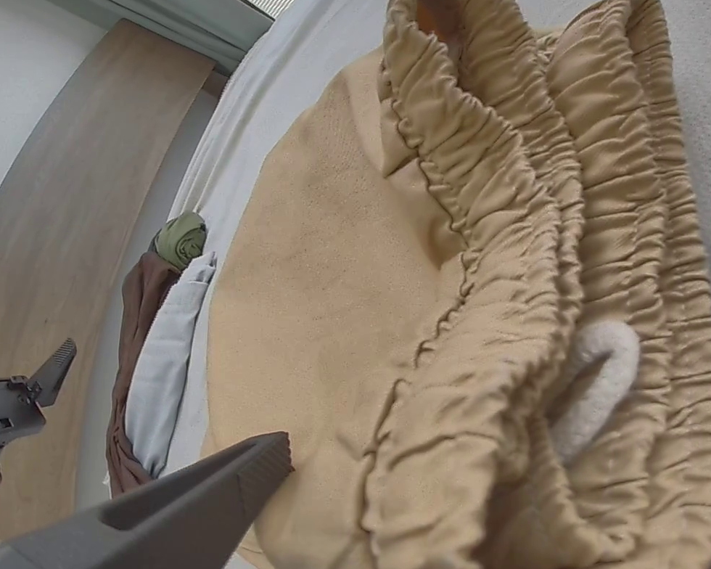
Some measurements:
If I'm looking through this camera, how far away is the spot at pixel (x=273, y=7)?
111.6 cm.
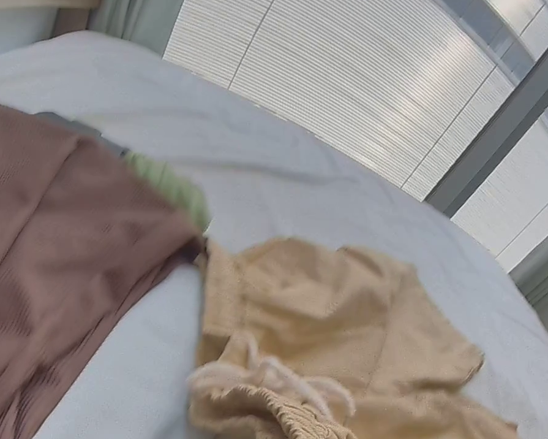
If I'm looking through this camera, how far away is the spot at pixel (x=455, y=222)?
143.6 cm.
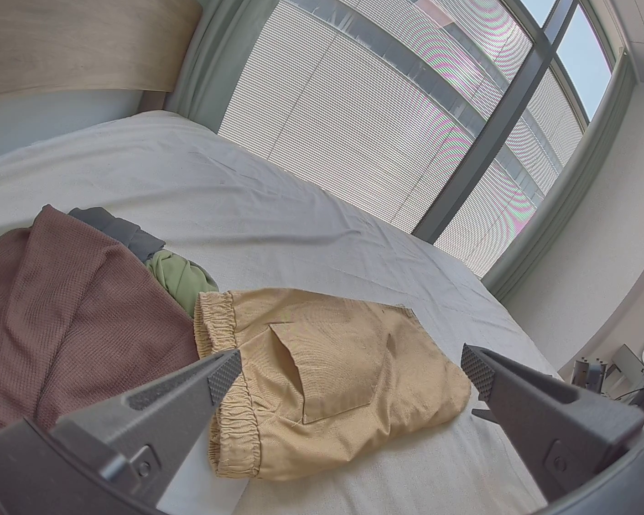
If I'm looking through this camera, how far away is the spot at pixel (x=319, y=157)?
115.0 cm.
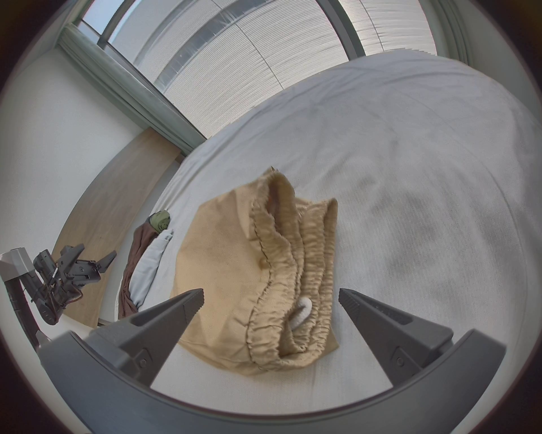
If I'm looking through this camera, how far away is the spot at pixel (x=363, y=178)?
14.5 cm.
